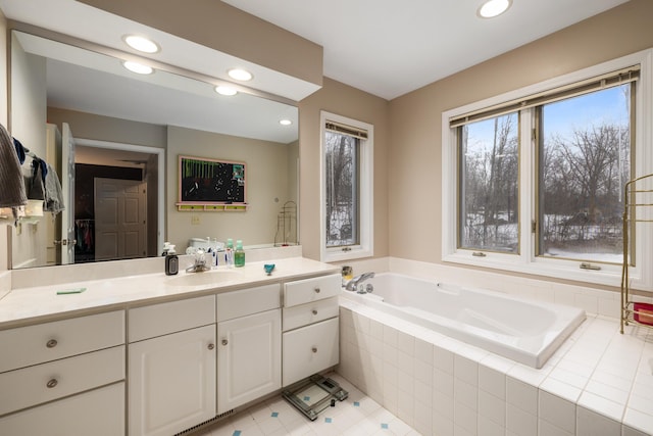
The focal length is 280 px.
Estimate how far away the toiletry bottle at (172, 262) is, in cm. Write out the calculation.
Edge pixels: (172, 244), (171, 275)
True size ≈ 19.4 cm
Size in pixels = sqrt((172 - 171)^2 + (275 - 244)^2) = 31 px
Distance = focal length * true size / size in pixels = 280 * 19.4 / 31 = 175.2 cm
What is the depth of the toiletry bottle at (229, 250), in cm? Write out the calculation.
Edge pixels: (229, 238), (229, 266)
True size ≈ 20.4 cm
Size in pixels = 266 - 238 = 28 px
Distance = focal length * true size / size in pixels = 280 * 20.4 / 28 = 204.0 cm
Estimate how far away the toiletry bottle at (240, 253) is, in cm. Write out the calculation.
Edge pixels: (239, 240), (239, 267)
True size ≈ 19.8 cm
Size in pixels = 267 - 240 = 27 px
Distance = focal length * true size / size in pixels = 280 * 19.8 / 27 = 205.3 cm
